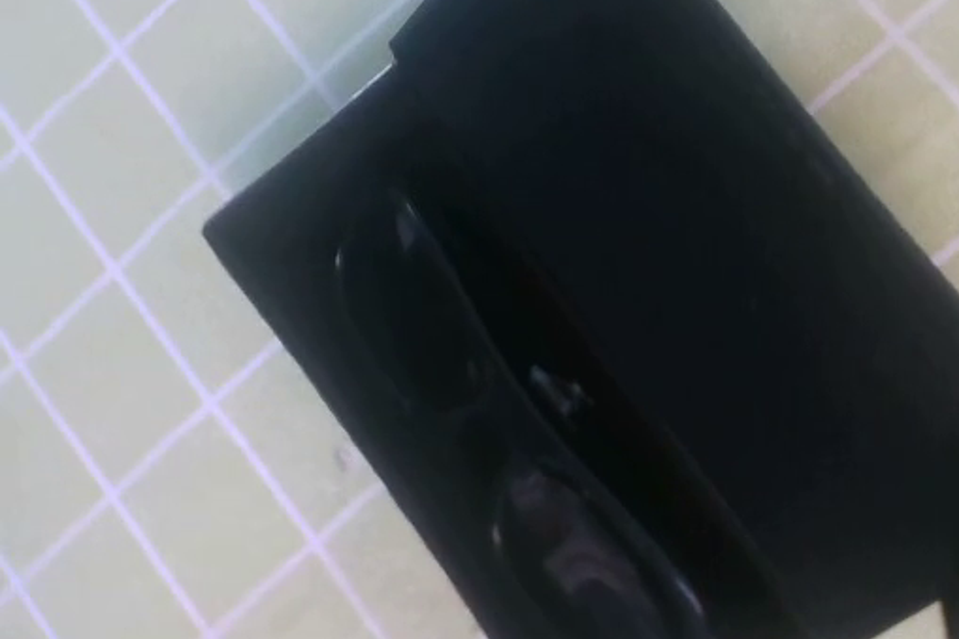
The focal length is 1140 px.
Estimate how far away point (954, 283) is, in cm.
28.7
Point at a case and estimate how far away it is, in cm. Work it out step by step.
Location: (698, 249)
Endpoints: (398, 503), (831, 149)
Span in the image = sqrt((831 - 398)^2 + (503 - 149)^2) = 559 px
True span ≈ 13.0 cm
Distance = focal length * true span / span in the image = 1140 * 13.0 / 559 = 26.5 cm
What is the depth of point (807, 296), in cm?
23.5
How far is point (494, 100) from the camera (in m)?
0.259
